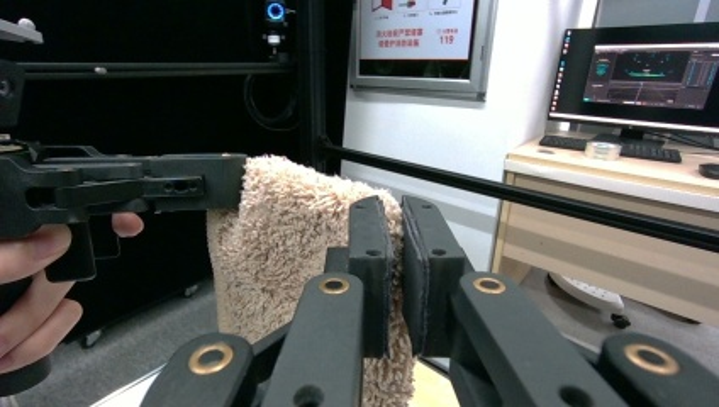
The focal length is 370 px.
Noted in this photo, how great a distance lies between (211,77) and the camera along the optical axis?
1.30 meters

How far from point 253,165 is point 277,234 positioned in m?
0.04

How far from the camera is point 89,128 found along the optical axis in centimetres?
107.3

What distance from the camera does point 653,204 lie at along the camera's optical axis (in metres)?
1.04

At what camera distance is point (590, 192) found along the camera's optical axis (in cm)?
114.3

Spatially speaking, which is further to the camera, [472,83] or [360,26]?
[360,26]

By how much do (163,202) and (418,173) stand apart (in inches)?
42.54

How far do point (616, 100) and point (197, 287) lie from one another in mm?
1920

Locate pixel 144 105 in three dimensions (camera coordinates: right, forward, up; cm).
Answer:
(-68.2, 117.0, 31.5)

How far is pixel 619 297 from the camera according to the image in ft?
5.41

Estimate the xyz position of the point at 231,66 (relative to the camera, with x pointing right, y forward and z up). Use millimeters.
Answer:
(-426, 1233, 463)

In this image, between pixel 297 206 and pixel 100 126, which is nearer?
pixel 297 206

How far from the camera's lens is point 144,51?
112.8 cm

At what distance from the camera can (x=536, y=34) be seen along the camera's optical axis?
1.25 meters

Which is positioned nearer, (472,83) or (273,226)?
(273,226)

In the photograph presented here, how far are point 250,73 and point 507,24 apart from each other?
2.881ft

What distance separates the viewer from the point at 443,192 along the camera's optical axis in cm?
151.3
